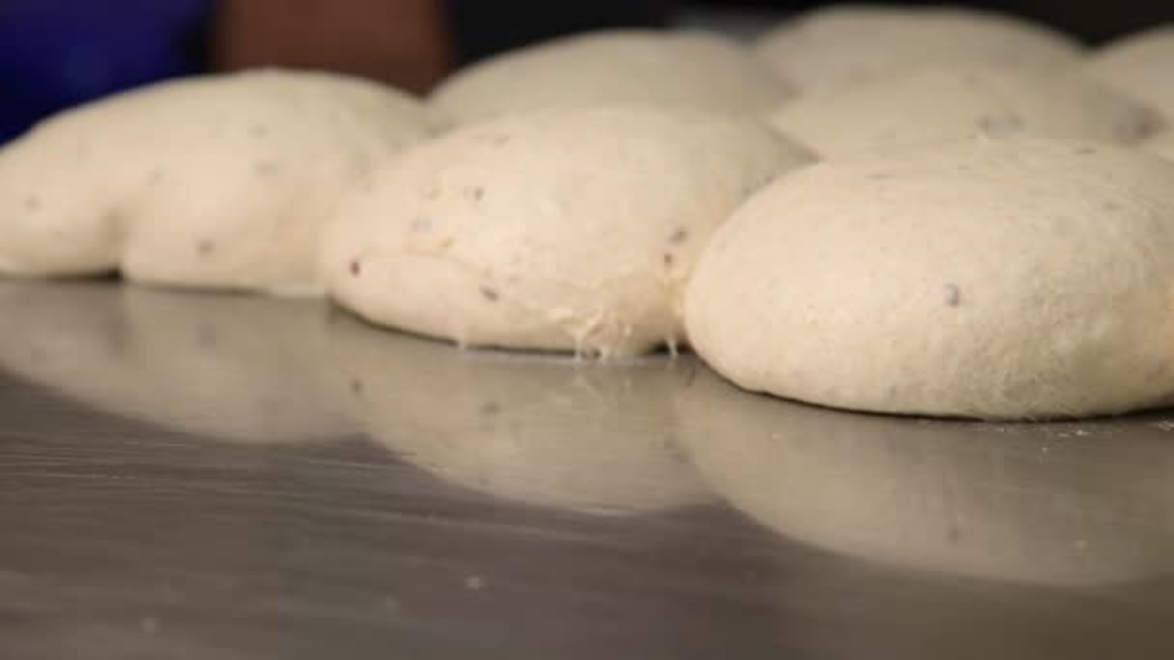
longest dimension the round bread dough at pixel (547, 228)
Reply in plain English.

In the real world, the longest dimension of the round bread dough at pixel (547, 228) is about 165 mm.

